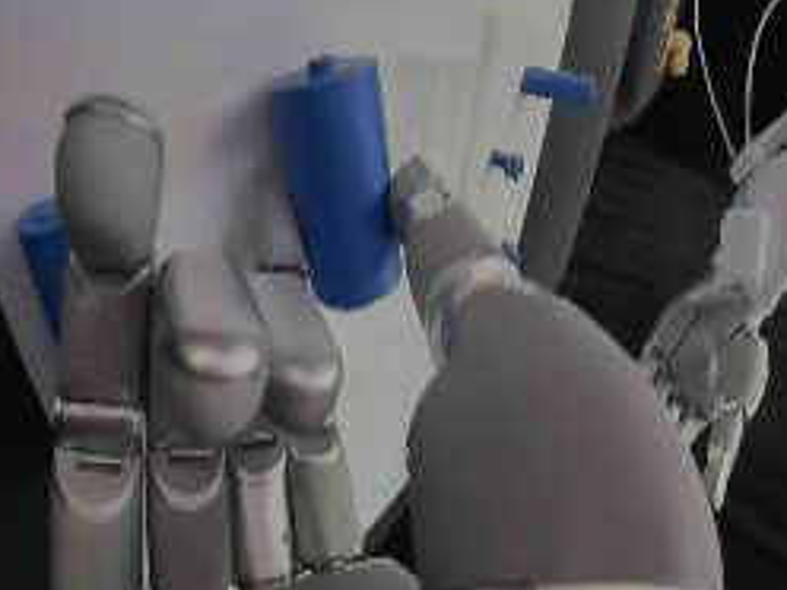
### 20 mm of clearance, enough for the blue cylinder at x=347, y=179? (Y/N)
N

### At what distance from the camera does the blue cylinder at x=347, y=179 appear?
12.2 cm

